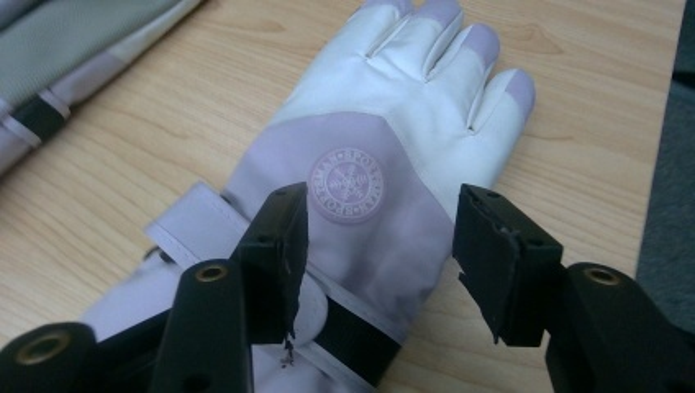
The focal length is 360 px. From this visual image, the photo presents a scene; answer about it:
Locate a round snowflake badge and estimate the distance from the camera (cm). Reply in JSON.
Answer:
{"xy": [351, 185], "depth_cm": 12.2}

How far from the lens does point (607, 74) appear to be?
21.1cm

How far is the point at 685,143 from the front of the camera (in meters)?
0.89

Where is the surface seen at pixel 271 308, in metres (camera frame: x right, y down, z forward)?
(-0.015, 0.022, 0.071)

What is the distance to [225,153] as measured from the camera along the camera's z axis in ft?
0.62

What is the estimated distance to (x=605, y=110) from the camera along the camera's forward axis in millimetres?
200

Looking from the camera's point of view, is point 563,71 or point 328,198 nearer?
point 328,198

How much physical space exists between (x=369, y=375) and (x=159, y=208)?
0.13 m

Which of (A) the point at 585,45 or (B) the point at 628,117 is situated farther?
(A) the point at 585,45

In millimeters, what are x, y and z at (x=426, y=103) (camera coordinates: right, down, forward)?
(33, -38, 148)

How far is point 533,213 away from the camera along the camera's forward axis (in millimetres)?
173

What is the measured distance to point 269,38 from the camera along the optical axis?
22.3 cm

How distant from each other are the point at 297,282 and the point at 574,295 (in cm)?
5.5

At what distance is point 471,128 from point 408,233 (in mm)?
63

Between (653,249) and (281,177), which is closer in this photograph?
(281,177)

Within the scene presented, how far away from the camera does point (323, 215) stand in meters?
0.12

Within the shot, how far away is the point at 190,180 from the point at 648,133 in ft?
0.81

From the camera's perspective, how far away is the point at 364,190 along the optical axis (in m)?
0.12
